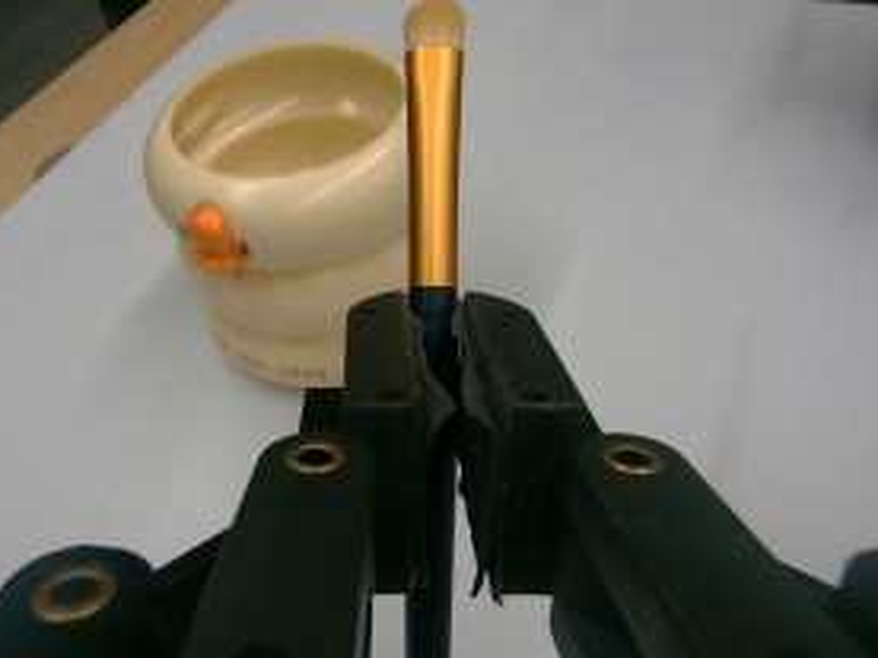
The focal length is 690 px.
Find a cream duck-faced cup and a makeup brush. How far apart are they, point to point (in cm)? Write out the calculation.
Cream duck-faced cup: at (287, 205), depth ≈ 20.5 cm
Makeup brush: at (434, 157), depth ≈ 10.9 cm
Offset in the image plane ≈ 4.1 cm
Depth offset = 20.5 - 10.9 = 9.6 cm
Total distance = √(offset in the image plane² + depth offset²) = √(4.1² + 9.6²) = 10.4 cm
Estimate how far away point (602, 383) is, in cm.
27.0
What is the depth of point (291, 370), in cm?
26.0
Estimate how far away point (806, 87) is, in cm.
37.1
